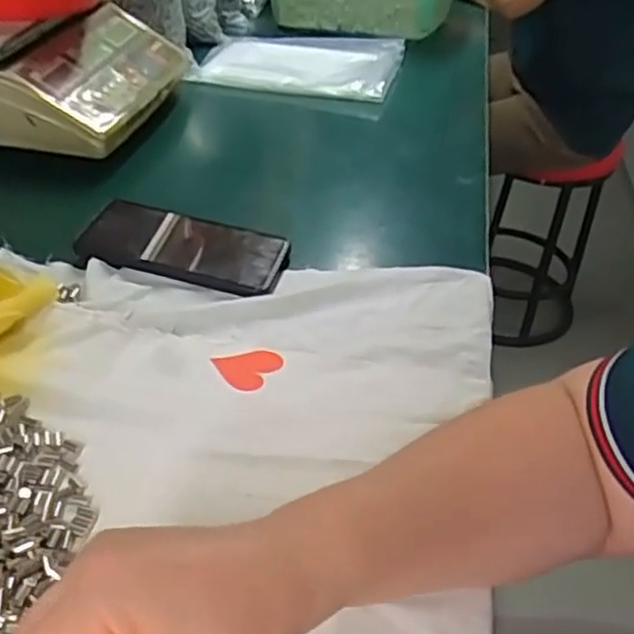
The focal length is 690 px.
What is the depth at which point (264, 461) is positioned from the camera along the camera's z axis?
0.395m

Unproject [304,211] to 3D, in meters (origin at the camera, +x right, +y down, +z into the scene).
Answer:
(-0.013, -0.102, 0.681)

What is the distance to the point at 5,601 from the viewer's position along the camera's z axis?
0.310m

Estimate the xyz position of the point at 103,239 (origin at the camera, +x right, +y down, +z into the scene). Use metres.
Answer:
(-0.171, -0.061, 0.547)

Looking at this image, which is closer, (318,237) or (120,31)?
(318,237)

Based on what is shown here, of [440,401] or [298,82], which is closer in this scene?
[440,401]

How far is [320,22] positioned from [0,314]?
0.781 meters

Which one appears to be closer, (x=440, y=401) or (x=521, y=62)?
(x=440, y=401)

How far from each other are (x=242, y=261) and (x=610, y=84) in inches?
42.86

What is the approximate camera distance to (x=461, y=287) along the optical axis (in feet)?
1.803

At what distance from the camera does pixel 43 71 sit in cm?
66.4

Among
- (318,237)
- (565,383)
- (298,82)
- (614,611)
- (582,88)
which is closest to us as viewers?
(565,383)

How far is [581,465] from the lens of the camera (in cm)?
34.2

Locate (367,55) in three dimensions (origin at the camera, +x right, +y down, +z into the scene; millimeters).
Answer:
(64, -340, 933)

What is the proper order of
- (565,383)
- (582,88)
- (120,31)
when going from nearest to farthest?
(565,383), (120,31), (582,88)

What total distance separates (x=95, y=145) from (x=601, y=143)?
3.598 ft

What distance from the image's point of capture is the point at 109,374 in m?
0.443

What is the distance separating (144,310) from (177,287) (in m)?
0.046

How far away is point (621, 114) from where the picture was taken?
4.548ft

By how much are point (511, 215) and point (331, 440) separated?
5.067ft

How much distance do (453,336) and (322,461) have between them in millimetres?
156

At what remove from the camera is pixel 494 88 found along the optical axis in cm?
144.8

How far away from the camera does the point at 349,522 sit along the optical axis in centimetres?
27.2
